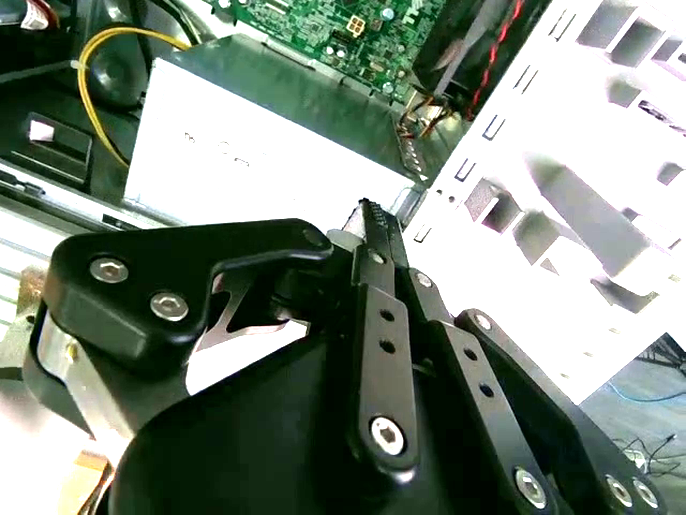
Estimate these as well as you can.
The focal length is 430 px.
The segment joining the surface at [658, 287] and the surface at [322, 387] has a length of 41.8 cm.
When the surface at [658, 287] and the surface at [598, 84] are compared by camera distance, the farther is the surface at [658, 287].
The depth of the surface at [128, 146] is 31.5 cm.
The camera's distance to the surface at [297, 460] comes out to 6.3 cm.
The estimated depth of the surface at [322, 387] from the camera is 7.9 cm.
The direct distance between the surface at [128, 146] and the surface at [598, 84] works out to 36.2 cm.
